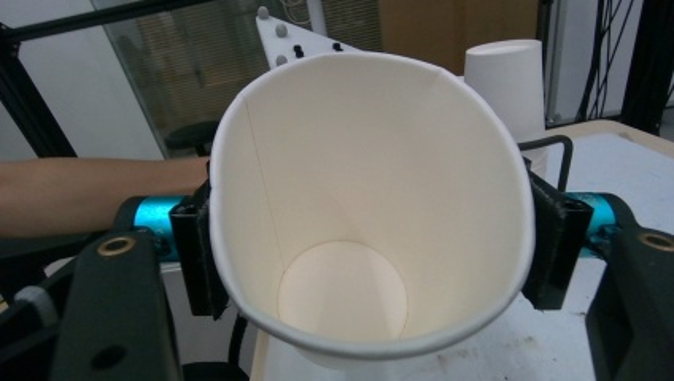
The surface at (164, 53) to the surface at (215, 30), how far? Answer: That's roughly 32.7cm.
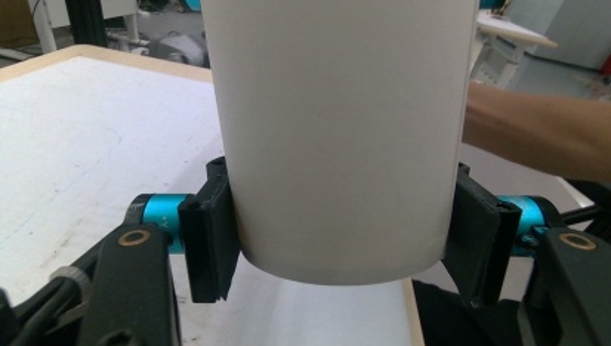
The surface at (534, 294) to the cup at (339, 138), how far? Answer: That's roughly 5.4cm.
